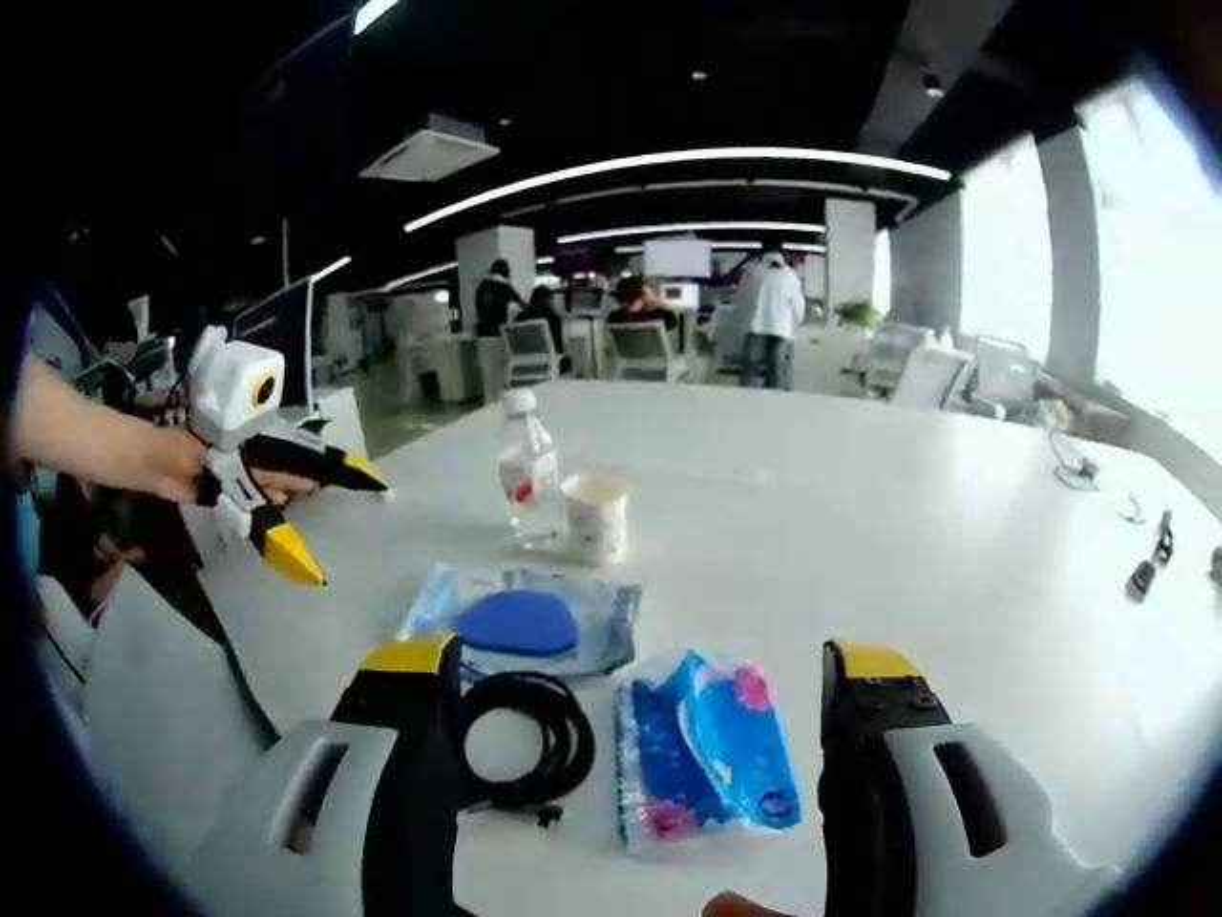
Trimming the picture from its right side, which would disappear sooner: the bottle seen at 527,467 or the long white strip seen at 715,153? Answer: the long white strip
Which of the long white strip or the bottle seen at 527,467 would a right-to-left scan of the image pass over first? Answer: the long white strip
If a horizontal line swept down the image from its top edge, which would it touch first, the long white strip or the bottle seen at 527,467? Answer: the long white strip
Cropping in from just one edge, from which edge, bottom or top, would the long white strip survive longer than the bottle seen at 527,467? Answer: bottom
A laser rangefinder at the camera fires one pulse that strikes both the bottle seen at 527,467 and the long white strip. Does the reflection off the bottle seen at 527,467 come back earlier? Answer: yes
